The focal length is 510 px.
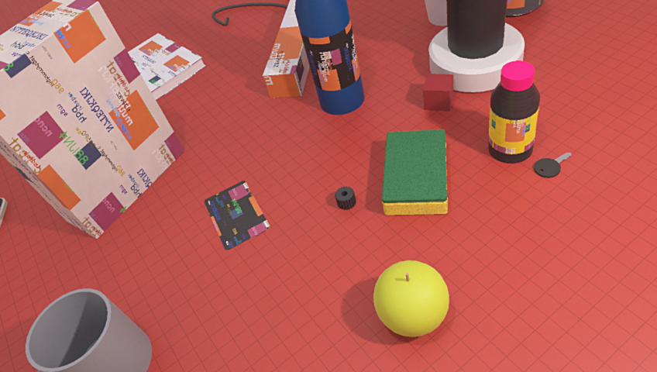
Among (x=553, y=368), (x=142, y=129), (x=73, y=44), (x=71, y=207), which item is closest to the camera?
(x=553, y=368)

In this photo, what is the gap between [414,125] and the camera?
24.27 inches

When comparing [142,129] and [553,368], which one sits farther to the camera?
[142,129]

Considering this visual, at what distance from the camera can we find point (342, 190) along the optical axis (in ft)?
1.80

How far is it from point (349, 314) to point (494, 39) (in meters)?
0.37

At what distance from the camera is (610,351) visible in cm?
40.4

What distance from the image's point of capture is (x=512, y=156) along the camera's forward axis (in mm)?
540

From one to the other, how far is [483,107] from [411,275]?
0.930ft

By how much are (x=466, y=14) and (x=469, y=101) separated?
4.05 inches

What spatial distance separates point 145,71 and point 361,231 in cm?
46.7

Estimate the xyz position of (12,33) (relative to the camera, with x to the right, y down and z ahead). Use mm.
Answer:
(-311, -150, 502)

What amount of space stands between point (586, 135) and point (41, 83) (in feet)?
1.84

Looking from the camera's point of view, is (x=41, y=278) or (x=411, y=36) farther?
(x=411, y=36)

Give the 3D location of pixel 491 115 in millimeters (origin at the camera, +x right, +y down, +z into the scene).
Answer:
(167, -72, 522)

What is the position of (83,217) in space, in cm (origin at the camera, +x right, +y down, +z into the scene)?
(-27.6, 3.5, 57.3)

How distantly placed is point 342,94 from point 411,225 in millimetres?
200

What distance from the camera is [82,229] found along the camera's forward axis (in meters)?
0.60

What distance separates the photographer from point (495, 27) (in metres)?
0.59

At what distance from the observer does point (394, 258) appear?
500mm

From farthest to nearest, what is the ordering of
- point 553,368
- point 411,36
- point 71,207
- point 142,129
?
point 411,36 > point 142,129 > point 71,207 > point 553,368

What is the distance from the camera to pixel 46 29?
1.616ft

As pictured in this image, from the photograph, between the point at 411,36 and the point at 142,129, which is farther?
the point at 411,36

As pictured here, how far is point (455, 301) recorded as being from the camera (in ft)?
1.50
